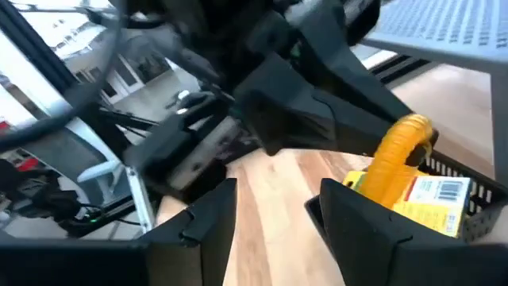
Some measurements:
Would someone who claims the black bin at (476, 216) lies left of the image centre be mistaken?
yes
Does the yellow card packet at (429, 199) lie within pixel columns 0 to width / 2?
no
